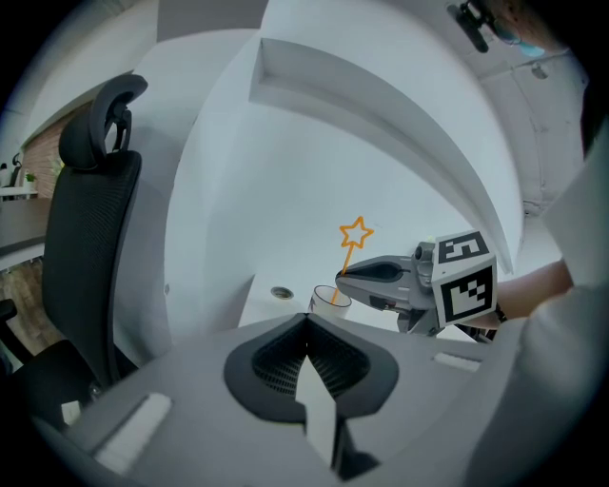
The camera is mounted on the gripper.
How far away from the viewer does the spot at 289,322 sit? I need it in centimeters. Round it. Roughly 9 cm from the viewpoint.
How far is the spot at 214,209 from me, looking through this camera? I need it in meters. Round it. Maybe 0.40 m.
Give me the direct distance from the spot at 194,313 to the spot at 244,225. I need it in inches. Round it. I get 15 in.
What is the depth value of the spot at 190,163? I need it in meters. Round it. Around 0.30 m.
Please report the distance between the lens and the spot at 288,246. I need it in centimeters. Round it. It's 47 cm away.
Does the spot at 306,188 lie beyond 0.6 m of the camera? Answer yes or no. No.
